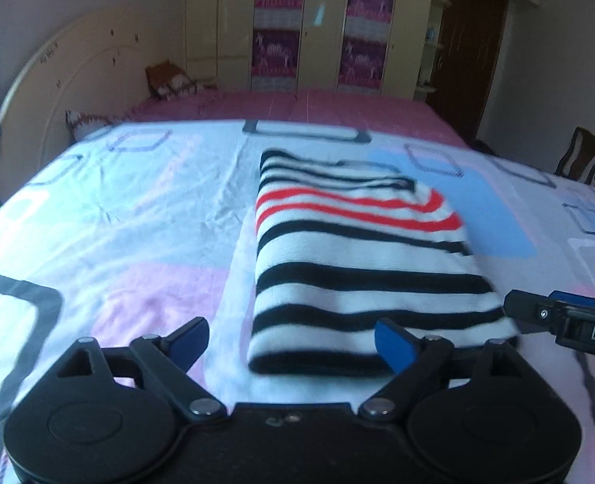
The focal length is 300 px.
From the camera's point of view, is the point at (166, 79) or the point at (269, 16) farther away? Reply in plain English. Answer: Comparing how far the point at (269, 16) and the point at (166, 79) are from the camera, the farther is the point at (269, 16).
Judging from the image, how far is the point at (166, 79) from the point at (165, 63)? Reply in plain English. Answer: As the crow flies, the point at (166, 79) to the point at (165, 63) is 7.6 inches.
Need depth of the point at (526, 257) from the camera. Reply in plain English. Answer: The z-distance from the camera to the point at (526, 257) is 12.4 inches.
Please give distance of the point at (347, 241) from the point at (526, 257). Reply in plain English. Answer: The segment joining the point at (347, 241) and the point at (526, 257) has a length of 11.6 inches.
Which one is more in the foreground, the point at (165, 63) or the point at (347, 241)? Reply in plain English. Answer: Of the point at (347, 241) and the point at (165, 63), the one nearer the lens is the point at (347, 241).
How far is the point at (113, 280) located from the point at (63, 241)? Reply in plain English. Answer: A straight line from the point at (113, 280) to the point at (63, 241) would be 4.2 inches long.
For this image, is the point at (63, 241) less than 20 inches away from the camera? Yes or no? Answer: Yes.
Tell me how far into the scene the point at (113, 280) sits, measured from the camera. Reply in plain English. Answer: The camera sees the point at (113, 280) at a depth of 8.7 inches.
